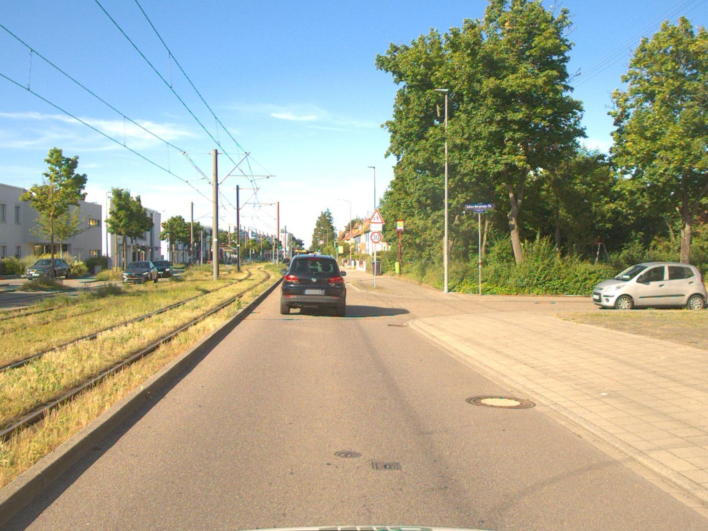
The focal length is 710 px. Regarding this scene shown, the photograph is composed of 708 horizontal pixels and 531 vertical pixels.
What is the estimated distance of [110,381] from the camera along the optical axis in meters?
8.38

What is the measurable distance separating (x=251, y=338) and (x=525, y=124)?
71.5 ft

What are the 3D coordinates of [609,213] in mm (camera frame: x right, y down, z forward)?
(17678, -3413, 49816)

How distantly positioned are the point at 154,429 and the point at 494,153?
87.1 ft

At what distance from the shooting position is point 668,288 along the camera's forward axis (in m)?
23.6

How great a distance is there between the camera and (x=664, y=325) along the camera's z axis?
47.5 ft

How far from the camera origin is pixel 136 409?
7073 mm

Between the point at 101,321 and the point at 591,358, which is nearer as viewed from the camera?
the point at 591,358

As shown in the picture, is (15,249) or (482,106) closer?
(482,106)

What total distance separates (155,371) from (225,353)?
2.25m

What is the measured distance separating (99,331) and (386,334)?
6.00 meters

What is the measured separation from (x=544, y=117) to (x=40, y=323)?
21.9 metres

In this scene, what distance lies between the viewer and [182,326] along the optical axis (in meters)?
15.8

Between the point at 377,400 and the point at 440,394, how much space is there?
3.01 ft

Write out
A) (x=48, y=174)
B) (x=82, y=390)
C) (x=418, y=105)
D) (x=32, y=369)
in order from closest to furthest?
(x=82, y=390) → (x=32, y=369) → (x=418, y=105) → (x=48, y=174)

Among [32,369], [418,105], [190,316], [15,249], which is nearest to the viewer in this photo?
[32,369]

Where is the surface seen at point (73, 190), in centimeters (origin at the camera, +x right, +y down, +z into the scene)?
(-1506, -381, 3803)

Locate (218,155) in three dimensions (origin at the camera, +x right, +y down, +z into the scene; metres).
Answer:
(-7.63, -5.93, 40.09)

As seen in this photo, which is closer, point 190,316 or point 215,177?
point 190,316

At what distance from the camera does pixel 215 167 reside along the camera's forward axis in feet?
131

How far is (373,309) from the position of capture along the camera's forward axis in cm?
2336

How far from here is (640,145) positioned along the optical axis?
29.3 m

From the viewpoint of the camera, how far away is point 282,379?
30.6 feet
